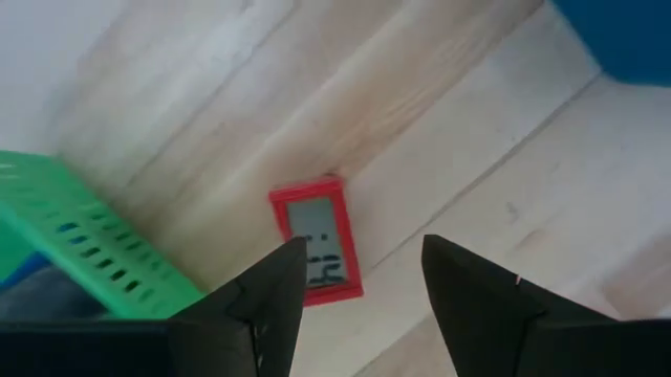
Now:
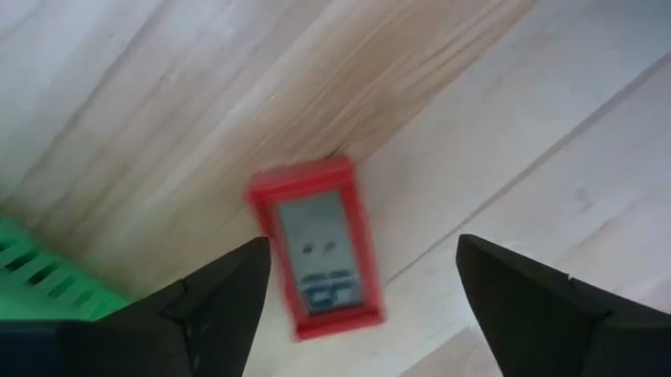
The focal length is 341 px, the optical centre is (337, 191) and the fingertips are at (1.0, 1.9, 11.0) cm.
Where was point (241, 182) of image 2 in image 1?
[265, 191]
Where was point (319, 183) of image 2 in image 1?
[316, 192]
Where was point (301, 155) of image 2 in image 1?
[306, 173]
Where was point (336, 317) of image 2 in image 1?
[326, 290]
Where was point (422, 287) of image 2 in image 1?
[395, 274]
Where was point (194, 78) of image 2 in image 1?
[240, 124]
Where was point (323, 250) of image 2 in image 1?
[318, 240]
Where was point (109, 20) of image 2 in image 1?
[192, 91]
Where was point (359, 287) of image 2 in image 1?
[343, 268]
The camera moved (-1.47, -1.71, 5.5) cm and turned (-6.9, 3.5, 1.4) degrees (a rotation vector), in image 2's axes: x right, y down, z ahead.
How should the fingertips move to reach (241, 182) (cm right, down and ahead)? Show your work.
Match in image 1: (265, 191)
Lens distortion: small
Without the rotation = (265, 191) rotated by (6.9, -3.5, -1.4) degrees = (242, 151)
Parallax in y = 151 − 182 = -31 px
Pixels from centre = 151 − 191 = -40 px
Depth = (focal length × move down − pixels from centre × move ahead) / parallax = (341 × (-1.71) − (-40) × 5.5) / (-31) = (-583.11 − (-220)) / (-31) = -363.11 / (-31) = 11.7 cm
Right of the camera = (x − centre x) × depth / focal length = (241 − 337) × 11.7 / 341 = -3.3 cm
Down from the camera = (y − centre y) × depth / focal length = (182 − 191) × 11.7 / 341 = -0.3 cm
Offset = (right, down, depth) − fingertips = (-3.3, -0.3, 11.7) − (1.0, 1.9, 11.0) = (-4.3, -2.2, 0.7) cm
Is that point where the fingertips would close? no
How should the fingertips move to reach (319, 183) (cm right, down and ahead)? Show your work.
Match in image 1: (316, 192)
Lens distortion: small
Without the rotation = (316, 192) rotated by (6.9, -3.5, -1.4) degrees = (294, 151)
Parallax in y = 151 − 183 = -32 px
Pixels from centre = 151 − 191 = -40 px
Depth = (focal length × move down − pixels from centre × move ahead) / parallax = (341 × (-1.71) − (-40) × 5.5) / (-32) = (-583.11 − (-220)) / (-32) = -363.11 / (-32) = 11.3 cm
Right of the camera = (x − centre x) × depth / focal length = (319 − 337) × 11.3 / 341 = -0.6 cm
Down from the camera = (y − centre y) × depth / focal length = (183 − 191) × 11.3 / 341 = -0.3 cm
Offset = (right, down, depth) − fingertips = (-0.6, -0.3, 11.3) − (1.0, 1.9, 11.0) = (-1.6, -2.2, 0.3) cm
Is that point where the fingertips would close? no
